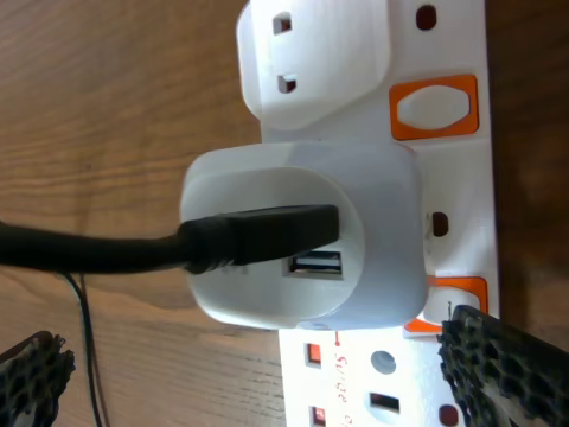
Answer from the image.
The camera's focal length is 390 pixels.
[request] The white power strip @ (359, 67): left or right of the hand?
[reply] right
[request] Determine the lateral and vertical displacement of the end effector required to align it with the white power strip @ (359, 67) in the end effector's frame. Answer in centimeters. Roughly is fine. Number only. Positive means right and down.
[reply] (3, -6)
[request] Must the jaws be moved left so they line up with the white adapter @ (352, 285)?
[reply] No
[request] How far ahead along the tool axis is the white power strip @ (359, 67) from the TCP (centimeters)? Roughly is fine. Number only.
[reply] 4
